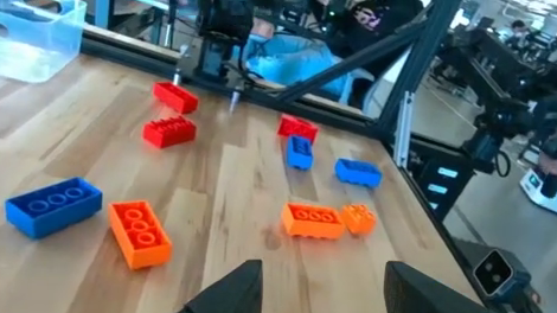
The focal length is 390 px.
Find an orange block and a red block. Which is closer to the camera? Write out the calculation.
Orange block: pixel (143, 241), depth ~ 32.0 cm
Red block: pixel (170, 93), depth ~ 59.0 cm
Compare the depths: 32.0 < 59.0
Closer to the camera: orange block
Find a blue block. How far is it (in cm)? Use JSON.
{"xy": [57, 205], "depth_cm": 31.2}
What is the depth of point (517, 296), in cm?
42.2
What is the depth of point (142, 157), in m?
0.45
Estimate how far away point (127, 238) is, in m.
0.31
